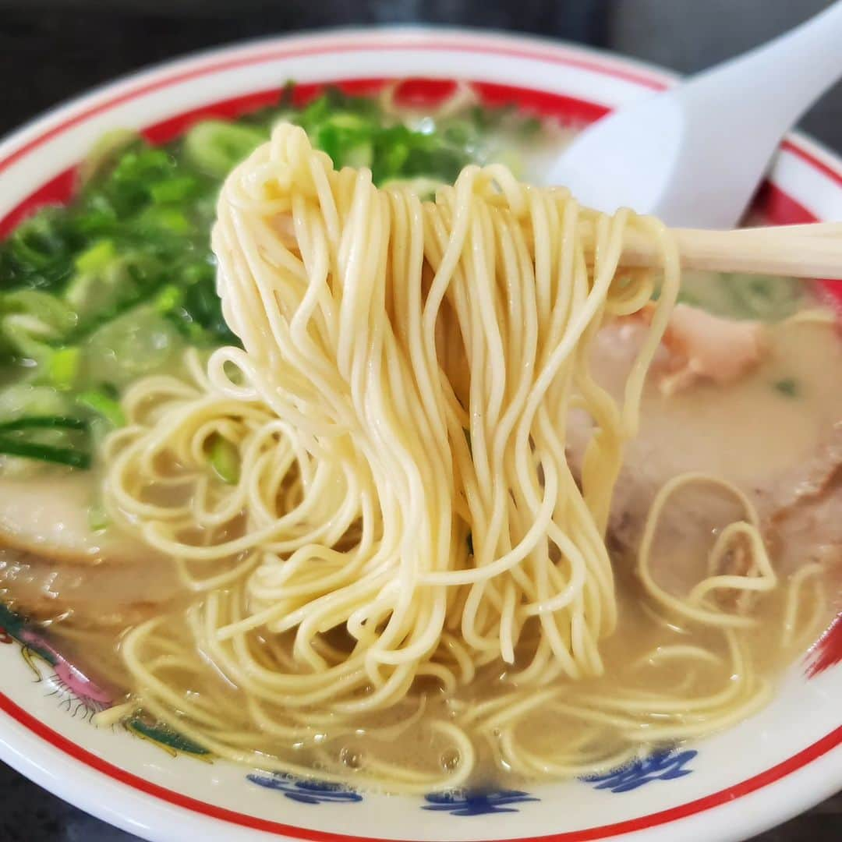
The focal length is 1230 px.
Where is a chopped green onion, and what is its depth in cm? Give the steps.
Position in the image: (221, 145)
Edge pixels: (185, 153), (267, 136)
Size in the image = sqrt((267 - 185)**2 + (153 - 136)**2) = 84 px
Physical size ~ 2.0 cm
Distance from the camera = focal length * physical size / size in the image = 1230 * 2.0 / 84 = 29.3 cm
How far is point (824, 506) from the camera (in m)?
0.227
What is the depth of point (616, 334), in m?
0.253
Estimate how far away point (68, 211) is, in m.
0.271
